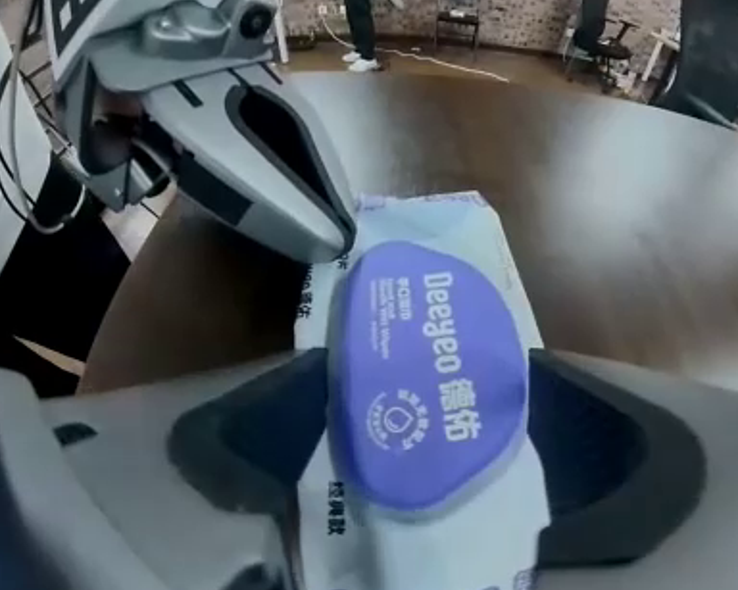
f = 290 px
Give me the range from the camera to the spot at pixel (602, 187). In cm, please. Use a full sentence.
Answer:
In this image, the depth of the spot at pixel (602, 187) is roughly 20.2cm.
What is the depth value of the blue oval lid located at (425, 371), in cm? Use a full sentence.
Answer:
The camera is separated from the blue oval lid located at (425, 371) by 11.7cm.
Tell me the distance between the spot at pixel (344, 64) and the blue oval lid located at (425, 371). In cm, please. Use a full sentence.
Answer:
Between the spot at pixel (344, 64) and the blue oval lid located at (425, 371), the distance is 308.5cm.
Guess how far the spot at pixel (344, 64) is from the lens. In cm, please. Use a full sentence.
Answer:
From where the picture was taken, the spot at pixel (344, 64) is about 224.1cm away.
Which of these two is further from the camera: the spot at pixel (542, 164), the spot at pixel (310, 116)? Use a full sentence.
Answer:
Comparing how far the spot at pixel (542, 164) and the spot at pixel (310, 116) are from the camera, the farther is the spot at pixel (542, 164).
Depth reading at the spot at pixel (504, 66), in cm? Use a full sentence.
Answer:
The estimated depth of the spot at pixel (504, 66) from the camera is 210.1cm.
